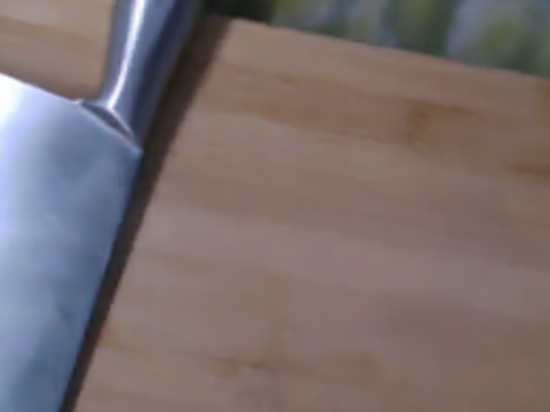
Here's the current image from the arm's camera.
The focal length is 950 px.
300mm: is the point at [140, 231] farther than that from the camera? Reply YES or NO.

YES

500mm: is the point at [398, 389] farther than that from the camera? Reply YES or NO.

NO

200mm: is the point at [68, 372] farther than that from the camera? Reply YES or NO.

YES

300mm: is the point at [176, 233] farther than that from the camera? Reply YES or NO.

YES

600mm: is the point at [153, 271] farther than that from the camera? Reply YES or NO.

NO

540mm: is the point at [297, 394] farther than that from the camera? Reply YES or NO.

NO

